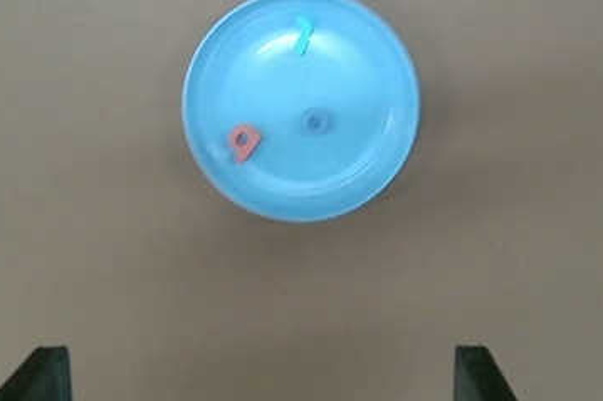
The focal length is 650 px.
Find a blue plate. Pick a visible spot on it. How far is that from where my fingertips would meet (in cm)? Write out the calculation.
Where the fingertips would meet: pixel (265, 360), depth ≈ 16.4 cm
Blue plate: pixel (303, 91), depth ≈ 56.3 cm
Forward = object depth - fingertip depth = 56.3 - 16.4 = 39.9 cm
Right of the fingertips ≈ 0.8 cm
Down from the fingertips ≈ -8.2 cm
Straight-line distance = √(forward² + right² + down²) = √(39.9² + 0.8² + (-8.2)²) = 40.7 cm
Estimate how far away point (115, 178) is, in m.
0.585
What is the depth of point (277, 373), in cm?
61.4
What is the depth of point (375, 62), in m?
0.553
